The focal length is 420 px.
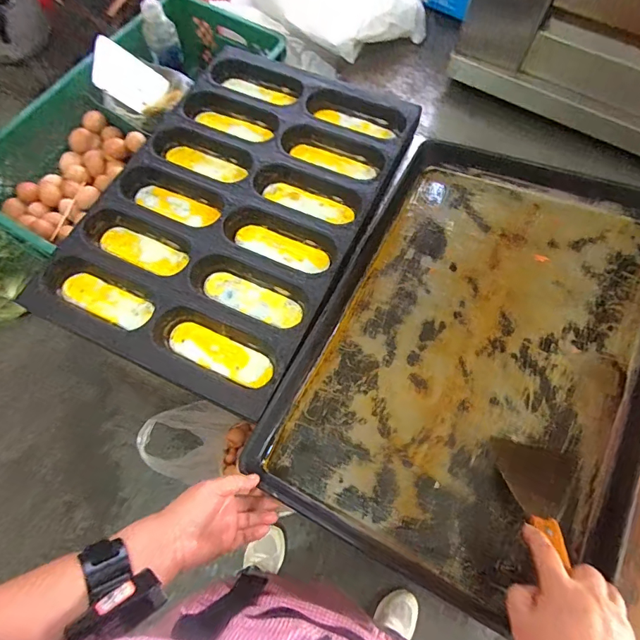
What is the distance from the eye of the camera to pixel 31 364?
140.0 cm

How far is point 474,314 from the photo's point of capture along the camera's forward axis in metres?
0.597

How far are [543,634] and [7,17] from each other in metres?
2.298

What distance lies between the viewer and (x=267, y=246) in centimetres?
66.4

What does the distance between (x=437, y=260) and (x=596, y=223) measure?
0.244 meters

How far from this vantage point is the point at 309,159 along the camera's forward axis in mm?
724

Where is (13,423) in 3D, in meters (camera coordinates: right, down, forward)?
(-0.983, 0.331, 1.331)

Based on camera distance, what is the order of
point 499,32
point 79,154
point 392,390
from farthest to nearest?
point 79,154
point 499,32
point 392,390

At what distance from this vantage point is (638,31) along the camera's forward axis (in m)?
0.663

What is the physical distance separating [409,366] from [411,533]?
20.8 cm

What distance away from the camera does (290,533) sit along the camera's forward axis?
120.1cm

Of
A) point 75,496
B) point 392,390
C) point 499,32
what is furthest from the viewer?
point 75,496

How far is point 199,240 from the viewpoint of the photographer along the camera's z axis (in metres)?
0.640

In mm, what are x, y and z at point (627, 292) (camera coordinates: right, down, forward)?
(425, -38, 575)

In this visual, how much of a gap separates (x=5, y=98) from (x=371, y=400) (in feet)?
7.983

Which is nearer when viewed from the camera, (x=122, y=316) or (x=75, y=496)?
(x=122, y=316)

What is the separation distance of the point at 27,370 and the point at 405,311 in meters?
1.372

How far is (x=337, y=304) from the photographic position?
1.968 feet

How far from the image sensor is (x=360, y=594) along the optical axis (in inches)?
44.37

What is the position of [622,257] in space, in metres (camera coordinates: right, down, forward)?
(0.438, -0.090, 0.601)

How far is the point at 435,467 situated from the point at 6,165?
964 millimetres

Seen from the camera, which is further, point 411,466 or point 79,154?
point 79,154

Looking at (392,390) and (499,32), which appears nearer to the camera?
(392,390)
